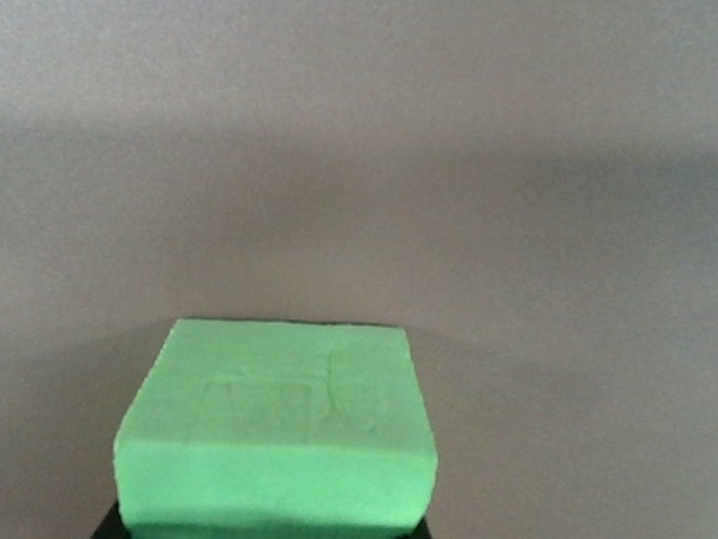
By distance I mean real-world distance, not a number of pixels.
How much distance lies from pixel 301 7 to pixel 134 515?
11.5 centimetres

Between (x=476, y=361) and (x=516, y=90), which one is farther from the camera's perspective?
(x=476, y=361)

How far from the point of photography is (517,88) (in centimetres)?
16.2

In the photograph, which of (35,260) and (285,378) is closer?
(285,378)

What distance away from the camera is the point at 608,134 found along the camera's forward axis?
6.57 inches

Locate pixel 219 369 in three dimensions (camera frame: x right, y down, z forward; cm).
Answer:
(-3.1, 2.2, 14.4)

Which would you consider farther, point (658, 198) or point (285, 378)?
point (658, 198)

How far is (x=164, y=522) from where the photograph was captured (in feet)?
0.398

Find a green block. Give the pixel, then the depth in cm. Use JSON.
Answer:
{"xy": [273, 457], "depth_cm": 11.8}

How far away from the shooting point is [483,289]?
0.177 m

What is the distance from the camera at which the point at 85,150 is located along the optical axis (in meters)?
0.159

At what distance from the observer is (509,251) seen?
0.174 meters

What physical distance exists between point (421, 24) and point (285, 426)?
0.315ft

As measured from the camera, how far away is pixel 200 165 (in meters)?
0.162

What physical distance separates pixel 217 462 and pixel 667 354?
130 mm

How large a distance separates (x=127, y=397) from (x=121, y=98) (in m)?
0.080

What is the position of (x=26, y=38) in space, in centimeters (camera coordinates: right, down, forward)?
(-7.8, -5.4, 15.0)

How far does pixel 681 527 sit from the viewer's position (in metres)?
0.205
